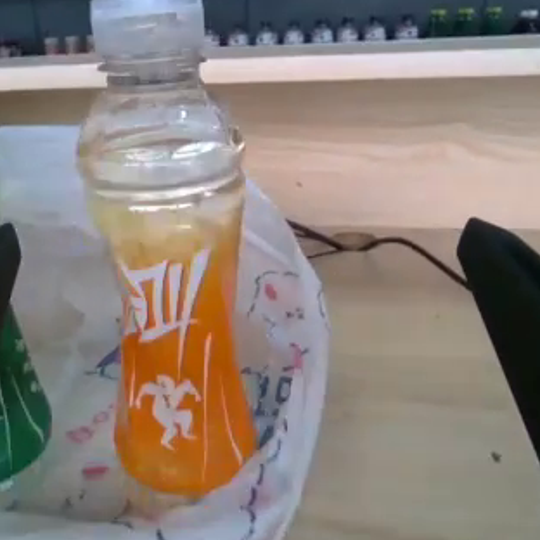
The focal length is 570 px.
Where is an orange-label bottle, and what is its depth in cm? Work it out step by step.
Position in the image: (182, 416)
Opposite edges: (123, 361), (236, 354)
Span in the image = √((236 − 123)² + (361 − 354)²) = 113 px
Physical span ≈ 4.7 cm
Depth = focal length × physical span ÷ span in the image = 570 × 4.7 ÷ 113 = 23.7 cm
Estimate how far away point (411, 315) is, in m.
0.426
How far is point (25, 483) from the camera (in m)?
0.275
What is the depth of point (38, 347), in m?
0.381
